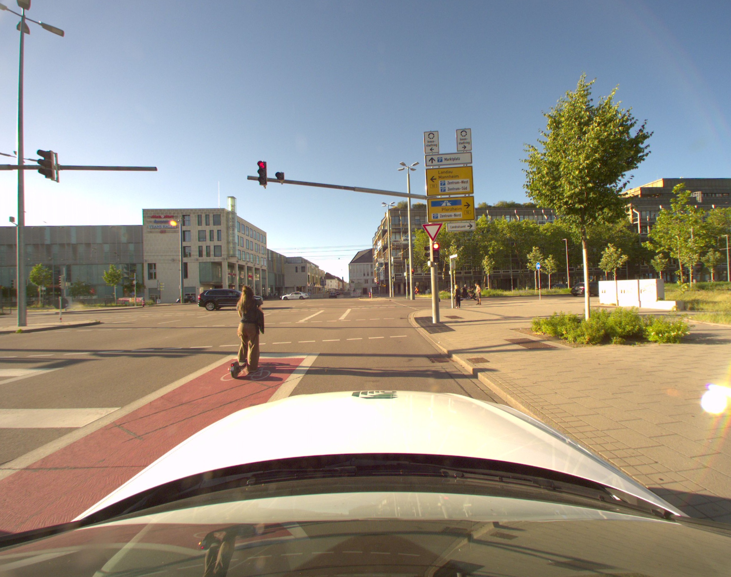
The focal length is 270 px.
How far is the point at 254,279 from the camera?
77458 millimetres

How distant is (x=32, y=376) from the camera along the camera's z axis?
4986 mm

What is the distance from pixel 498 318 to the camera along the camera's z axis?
11587 millimetres

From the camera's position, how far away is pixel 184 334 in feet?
31.9

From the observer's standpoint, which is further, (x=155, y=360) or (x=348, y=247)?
(x=348, y=247)

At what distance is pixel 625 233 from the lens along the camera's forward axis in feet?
197

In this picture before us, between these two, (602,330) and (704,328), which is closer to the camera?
(602,330)

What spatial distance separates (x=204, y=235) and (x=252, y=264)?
1661cm

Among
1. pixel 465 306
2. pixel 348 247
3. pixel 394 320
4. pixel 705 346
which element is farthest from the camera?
pixel 348 247

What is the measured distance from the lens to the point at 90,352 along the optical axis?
6986mm

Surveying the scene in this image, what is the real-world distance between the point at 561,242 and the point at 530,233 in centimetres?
653

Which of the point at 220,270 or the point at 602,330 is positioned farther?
the point at 220,270

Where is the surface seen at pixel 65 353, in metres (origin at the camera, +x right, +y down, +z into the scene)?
(-7.61, 1.65, 6.81)

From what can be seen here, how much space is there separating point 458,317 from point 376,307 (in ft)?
27.8

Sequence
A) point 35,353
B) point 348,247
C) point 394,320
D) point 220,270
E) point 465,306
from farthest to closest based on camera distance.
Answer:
point 220,270 → point 348,247 → point 465,306 → point 394,320 → point 35,353

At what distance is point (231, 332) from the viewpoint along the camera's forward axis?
396 inches

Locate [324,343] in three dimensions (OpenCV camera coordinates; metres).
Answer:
(-1.29, 1.55, 7.66)

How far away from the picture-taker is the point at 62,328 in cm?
1176

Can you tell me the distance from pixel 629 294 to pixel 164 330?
72.8 feet

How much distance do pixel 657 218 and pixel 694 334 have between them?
1841 cm

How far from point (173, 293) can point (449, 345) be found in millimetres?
70558

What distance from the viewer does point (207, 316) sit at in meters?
17.1

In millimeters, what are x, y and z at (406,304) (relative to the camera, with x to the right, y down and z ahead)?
(3034, 1494, 23062)
